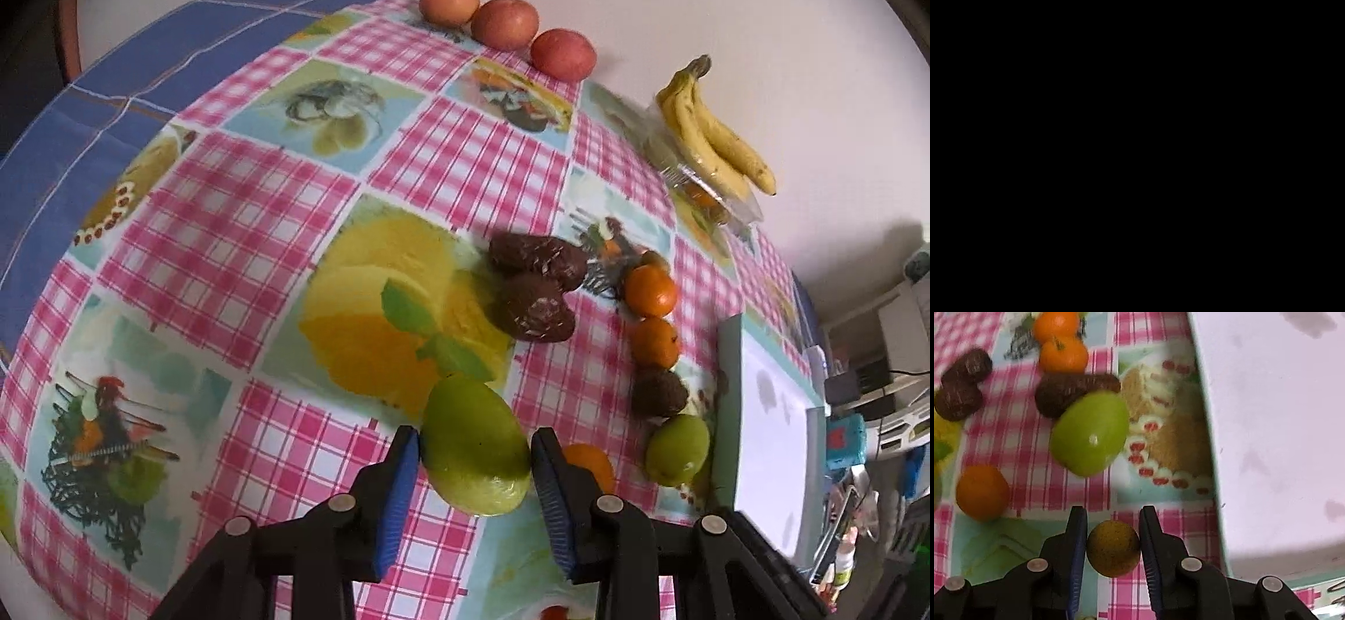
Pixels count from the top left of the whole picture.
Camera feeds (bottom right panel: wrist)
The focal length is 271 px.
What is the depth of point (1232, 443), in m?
0.15
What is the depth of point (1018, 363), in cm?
22.2
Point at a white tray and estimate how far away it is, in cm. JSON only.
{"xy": [1309, 416], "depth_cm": 14.4}
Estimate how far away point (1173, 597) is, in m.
0.07
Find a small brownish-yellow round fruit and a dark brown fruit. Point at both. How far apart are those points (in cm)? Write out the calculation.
Small brownish-yellow round fruit: pixel (1113, 548), depth ≈ 10.8 cm
Dark brown fruit: pixel (1066, 395), depth ≈ 16.3 cm
Difference across the image ≈ 7.9 cm
Depth difference = 16.3 − 10.8 = 5.5 cm
Total distance = √(difference across the image² + depth difference²) = √(7.9² + 5.5²) = 9.6 cm
